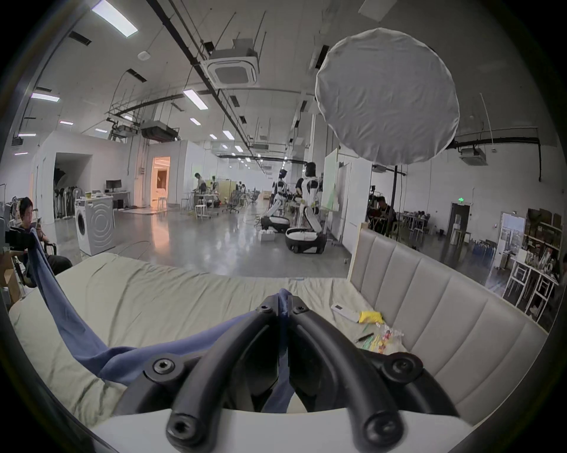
(1) The point at (266,252) or the point at (361,301), farther from camera?
Solution: point at (266,252)
(2) Is the point at (225,214) farther from the camera than the point at (368,190), or is it the other way around?
Solution: point at (225,214)
(3) depth from camera for the point at (282,143)
(in feet)
Solution: 23.2
(4) Less than 50 feet from the camera: is that where the point at (254,109) is? (Y/N)
Solution: Y
(5) Estimate the real-world distance between the point at (282,143) and the point at (266,252). (in feet)
Solution: 19.7
(6) Distance between the point at (254,109) and the point at (368,190) please
(in feet)
Solution: 20.1
(7) How far into the scene is the point at (214,199), counting from the camera? (in feet)
Solution: 19.4
